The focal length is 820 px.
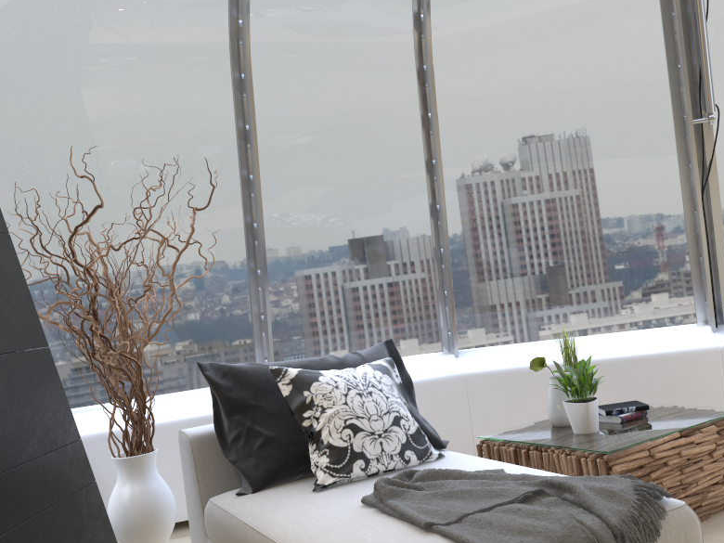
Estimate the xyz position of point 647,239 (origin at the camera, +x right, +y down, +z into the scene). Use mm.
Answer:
(1834, -209, 5222)

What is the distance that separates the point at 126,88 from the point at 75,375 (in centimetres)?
176

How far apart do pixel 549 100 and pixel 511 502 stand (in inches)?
126

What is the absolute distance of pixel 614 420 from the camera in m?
3.97

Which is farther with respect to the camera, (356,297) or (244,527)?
(356,297)

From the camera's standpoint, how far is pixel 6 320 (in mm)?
2996

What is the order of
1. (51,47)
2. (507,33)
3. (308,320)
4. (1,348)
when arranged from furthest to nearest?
(308,320)
(507,33)
(51,47)
(1,348)

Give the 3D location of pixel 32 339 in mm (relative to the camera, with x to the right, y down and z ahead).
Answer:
(-1248, 256, 3167)

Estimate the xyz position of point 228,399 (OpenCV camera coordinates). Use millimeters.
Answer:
(-581, 560, 3622)

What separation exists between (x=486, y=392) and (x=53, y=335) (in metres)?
2.67

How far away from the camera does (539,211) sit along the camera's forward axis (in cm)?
534

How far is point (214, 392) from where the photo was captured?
3655mm

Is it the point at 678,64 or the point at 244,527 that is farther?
the point at 678,64

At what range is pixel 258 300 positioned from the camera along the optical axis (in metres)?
5.29

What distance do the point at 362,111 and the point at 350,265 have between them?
3.29 feet

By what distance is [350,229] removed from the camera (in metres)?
5.38

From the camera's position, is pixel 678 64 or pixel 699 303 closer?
pixel 678 64

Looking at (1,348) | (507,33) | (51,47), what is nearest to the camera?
(1,348)

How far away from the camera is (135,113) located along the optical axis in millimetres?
4853

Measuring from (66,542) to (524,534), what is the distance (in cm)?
186

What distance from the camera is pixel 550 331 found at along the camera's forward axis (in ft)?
18.2

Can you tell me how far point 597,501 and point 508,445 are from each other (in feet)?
4.85

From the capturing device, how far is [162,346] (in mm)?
5211
